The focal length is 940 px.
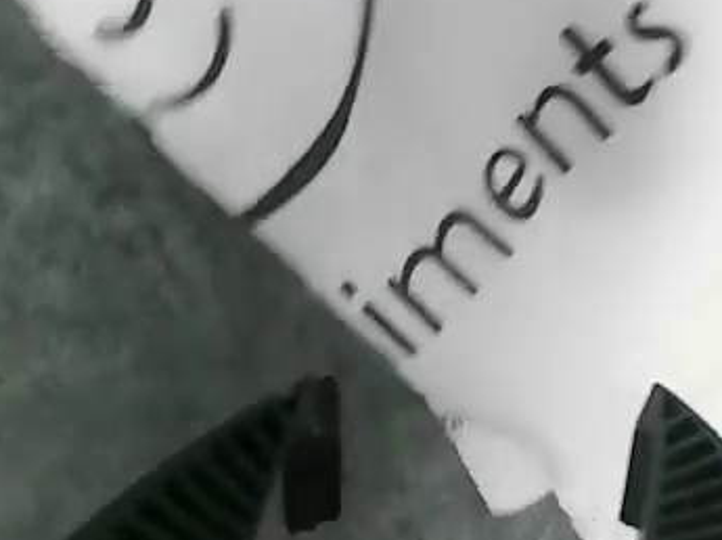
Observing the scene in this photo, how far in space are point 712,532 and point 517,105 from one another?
77mm

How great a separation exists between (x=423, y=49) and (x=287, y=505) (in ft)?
0.25

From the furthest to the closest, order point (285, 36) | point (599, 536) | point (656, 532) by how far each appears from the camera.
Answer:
1. point (599, 536)
2. point (285, 36)
3. point (656, 532)

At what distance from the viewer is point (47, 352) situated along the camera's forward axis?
214 millimetres

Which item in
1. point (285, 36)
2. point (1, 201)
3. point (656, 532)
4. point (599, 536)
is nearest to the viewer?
point (656, 532)

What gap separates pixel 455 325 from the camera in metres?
0.16

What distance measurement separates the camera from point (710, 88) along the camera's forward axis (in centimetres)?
15.1

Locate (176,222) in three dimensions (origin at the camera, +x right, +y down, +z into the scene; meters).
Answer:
(-0.041, -0.011, 0.212)

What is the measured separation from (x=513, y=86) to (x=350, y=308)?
0.05m

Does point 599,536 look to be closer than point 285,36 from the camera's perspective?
No

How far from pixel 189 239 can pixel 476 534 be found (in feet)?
0.32

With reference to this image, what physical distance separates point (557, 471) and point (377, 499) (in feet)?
0.22

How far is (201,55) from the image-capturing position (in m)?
0.15

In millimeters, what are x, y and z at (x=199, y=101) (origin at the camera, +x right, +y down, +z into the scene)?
(-26, -27, 152)

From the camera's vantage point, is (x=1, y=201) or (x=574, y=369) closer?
(x=574, y=369)

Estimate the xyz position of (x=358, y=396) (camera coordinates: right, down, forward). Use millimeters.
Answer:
(0, 29, 220)

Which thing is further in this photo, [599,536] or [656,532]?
[599,536]

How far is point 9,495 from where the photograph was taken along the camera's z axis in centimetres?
21.8

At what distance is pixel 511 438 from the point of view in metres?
0.17

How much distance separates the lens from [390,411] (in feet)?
0.73

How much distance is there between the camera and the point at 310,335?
0.22 m

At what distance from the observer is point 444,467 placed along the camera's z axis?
224 millimetres

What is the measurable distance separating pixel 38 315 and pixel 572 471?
4.77 inches
